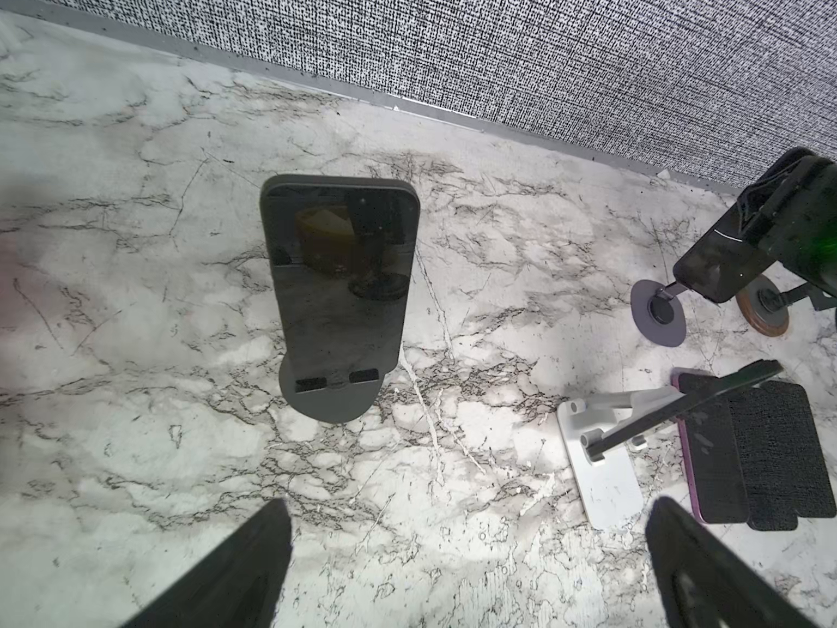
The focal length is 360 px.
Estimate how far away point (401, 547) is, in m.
0.286
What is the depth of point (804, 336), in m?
0.534
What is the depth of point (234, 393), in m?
0.285
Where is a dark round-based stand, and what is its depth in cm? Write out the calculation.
Pixel: (657, 312)
Opposite edges: (651, 280), (664, 346)
Span in the image = sqrt((664 - 651)^2 + (346 - 280)^2) = 67 px
Actual span ≈ 8.0 cm
Depth = focal length * actual span / span in the image = 360 * 8.0 / 67 = 43.0 cm
